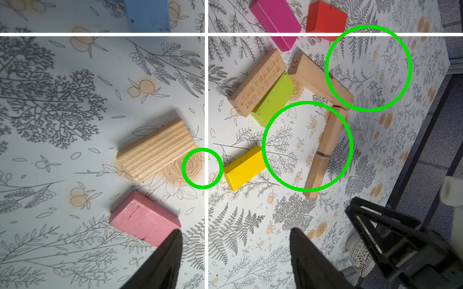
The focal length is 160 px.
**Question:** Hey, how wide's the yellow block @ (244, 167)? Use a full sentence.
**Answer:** The width of the yellow block @ (244, 167) is 3.1 cm.

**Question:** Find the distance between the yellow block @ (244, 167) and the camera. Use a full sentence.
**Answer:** The distance between the camera and the yellow block @ (244, 167) comes out to 19.9 cm.

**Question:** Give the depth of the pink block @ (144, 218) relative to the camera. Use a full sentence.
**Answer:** The pink block @ (144, 218) lies at roughly 15.2 cm from the camera.

